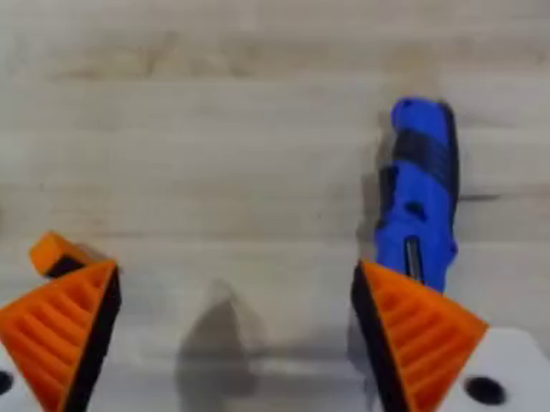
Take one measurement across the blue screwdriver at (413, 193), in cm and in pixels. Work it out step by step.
Physical size ≈ 5.2 cm
Edge pixels: (379, 192), (457, 195)
Size in pixels = √((457 − 379)² + (195 − 192)²) = 78 px
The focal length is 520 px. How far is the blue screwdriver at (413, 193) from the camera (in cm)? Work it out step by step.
Distance = focal length × physical size ÷ size in pixels = 520 × 5.2 ÷ 78 = 34.7 cm
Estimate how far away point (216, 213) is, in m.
0.40
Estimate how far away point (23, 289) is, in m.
0.40
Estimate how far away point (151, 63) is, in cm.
43.1
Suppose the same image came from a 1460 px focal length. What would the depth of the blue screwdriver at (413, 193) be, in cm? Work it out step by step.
Distance = focal length × physical size ÷ size in pixels = 1460 × 5.2 ÷ 78 = 97.3 cm
